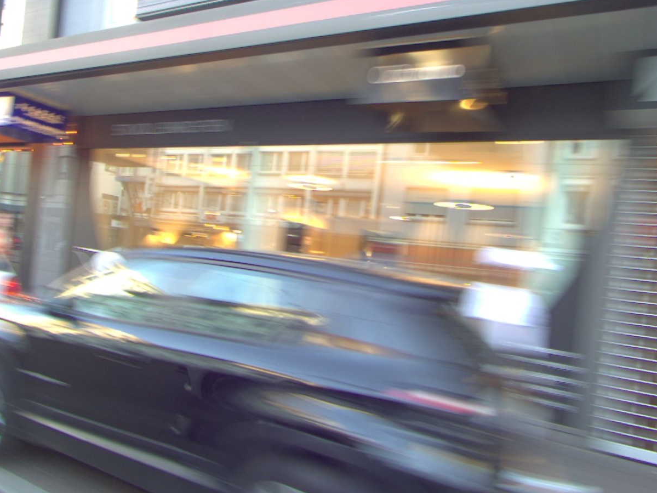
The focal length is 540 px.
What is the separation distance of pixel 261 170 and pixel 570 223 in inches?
159

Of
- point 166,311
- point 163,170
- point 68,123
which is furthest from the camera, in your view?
point 163,170

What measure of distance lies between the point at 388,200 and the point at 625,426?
6834 mm

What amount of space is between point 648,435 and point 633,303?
1.77 meters

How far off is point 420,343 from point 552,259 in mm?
4110

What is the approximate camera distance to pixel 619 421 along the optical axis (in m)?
5.34

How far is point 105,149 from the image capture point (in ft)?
30.0

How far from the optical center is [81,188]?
919cm

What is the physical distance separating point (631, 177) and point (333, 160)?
421 cm

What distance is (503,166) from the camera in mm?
7496

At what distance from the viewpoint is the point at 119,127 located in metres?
8.86

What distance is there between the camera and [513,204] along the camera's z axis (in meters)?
10.7

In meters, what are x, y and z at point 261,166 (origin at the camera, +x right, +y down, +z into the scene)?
(-0.95, -1.08, 7.66)

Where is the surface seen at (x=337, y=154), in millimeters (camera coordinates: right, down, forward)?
(116, -1264, 7875)

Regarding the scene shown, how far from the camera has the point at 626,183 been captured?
17.5ft

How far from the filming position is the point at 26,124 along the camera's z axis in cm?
827

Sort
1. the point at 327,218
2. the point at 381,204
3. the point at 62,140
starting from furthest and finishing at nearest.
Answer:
the point at 327,218 → the point at 381,204 → the point at 62,140

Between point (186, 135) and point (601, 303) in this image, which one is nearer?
point (601, 303)

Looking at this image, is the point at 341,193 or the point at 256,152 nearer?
the point at 256,152

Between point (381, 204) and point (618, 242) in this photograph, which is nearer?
point (618, 242)

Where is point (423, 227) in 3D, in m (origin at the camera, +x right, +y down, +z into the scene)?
(2.01, -0.37, 11.70)

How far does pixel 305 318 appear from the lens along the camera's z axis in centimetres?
249

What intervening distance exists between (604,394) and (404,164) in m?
4.09
